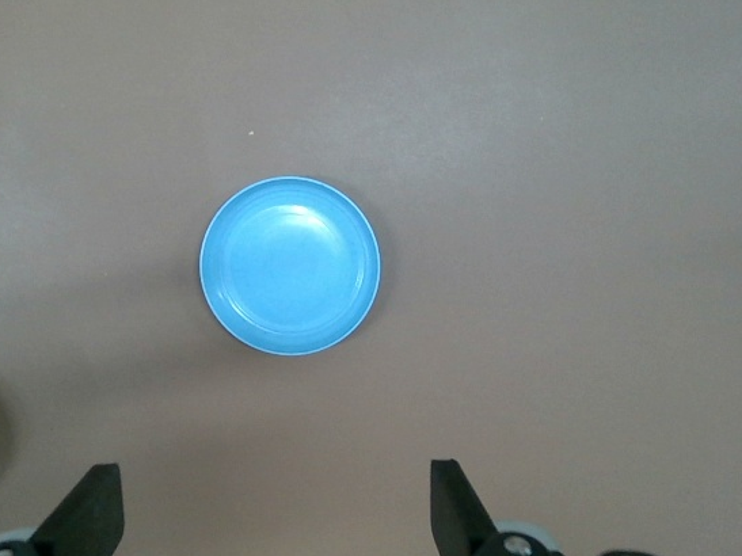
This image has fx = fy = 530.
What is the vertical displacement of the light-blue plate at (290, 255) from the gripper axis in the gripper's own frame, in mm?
up 36
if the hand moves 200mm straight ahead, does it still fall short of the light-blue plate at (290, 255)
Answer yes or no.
yes
